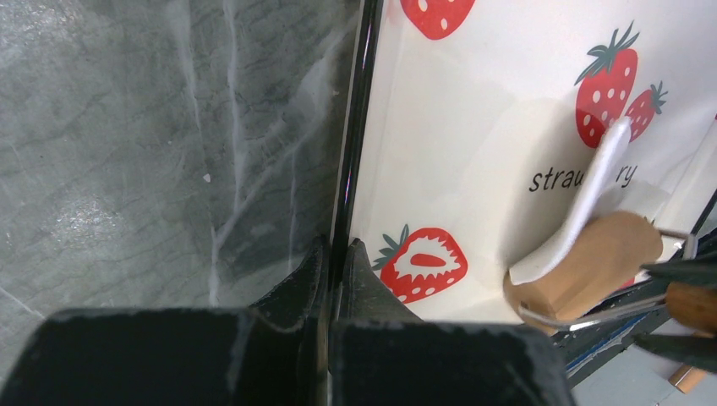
- Suppose the image is mirrored so that its top and bottom trade places. Is the plate at pixel (473, 127) then on the right or left side?
- right
- Poking the plate at pixel (473, 127) so it moves away from the image's vertical centre line: left or right side?
- left
